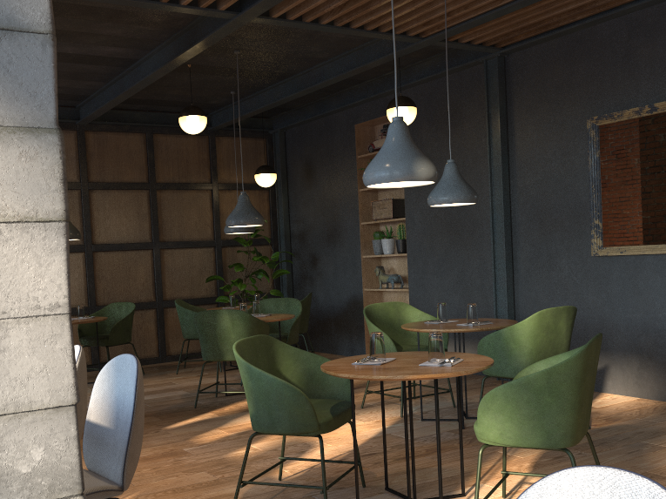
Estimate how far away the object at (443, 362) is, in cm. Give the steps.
Endpoints: (419, 364), (462, 361)
Actual size ≈ 19.8 cm
Apparent size = √((462 − 419)² + (364 − 361)²) = 43 px
Focal length ≈ 770 px
Distance = focal length × actual size / apparent size = 770 × 19.8 / 43 = 354.6 cm
